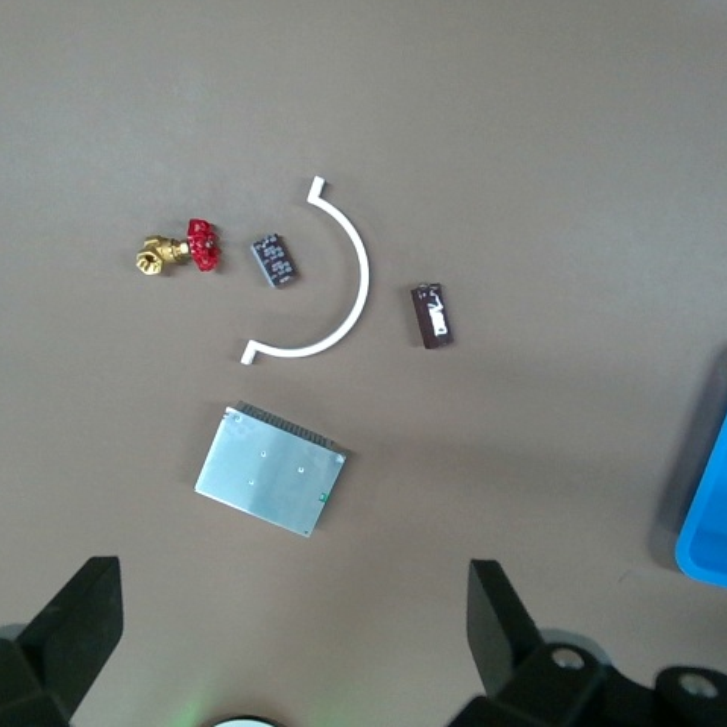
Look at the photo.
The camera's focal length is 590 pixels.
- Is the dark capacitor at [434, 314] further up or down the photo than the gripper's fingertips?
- In the photo, the dark capacitor at [434, 314] appears further up.
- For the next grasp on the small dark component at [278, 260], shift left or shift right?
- Going by the photo, left.
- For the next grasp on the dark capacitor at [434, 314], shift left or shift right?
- Going by the photo, right.
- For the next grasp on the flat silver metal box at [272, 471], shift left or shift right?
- Going by the photo, left.
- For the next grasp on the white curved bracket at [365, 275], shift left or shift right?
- Going by the photo, right.
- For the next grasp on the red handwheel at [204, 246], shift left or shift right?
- Going by the photo, left.
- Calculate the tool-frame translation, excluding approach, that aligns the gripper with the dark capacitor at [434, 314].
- Move 112 millimetres right and 79 millimetres up.
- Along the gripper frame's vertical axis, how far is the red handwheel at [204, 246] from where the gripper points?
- Shift 143 millimetres up.
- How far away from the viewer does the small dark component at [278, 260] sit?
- I'd say 575 millimetres.
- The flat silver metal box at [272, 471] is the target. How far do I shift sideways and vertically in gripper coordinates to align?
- It's 50 millimetres left and 80 millimetres down.
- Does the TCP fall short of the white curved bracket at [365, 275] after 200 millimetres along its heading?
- yes
